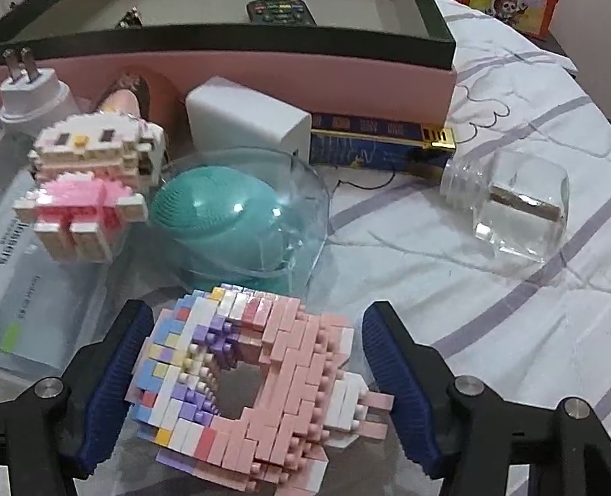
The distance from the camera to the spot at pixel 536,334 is 0.132 m.
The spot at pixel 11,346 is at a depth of 0.092 m.
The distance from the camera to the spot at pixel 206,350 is 0.095 m.
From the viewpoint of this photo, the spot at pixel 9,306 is 0.099 m away.
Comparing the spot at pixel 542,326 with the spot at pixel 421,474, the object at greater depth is the spot at pixel 542,326.
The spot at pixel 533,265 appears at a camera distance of 0.150 m.
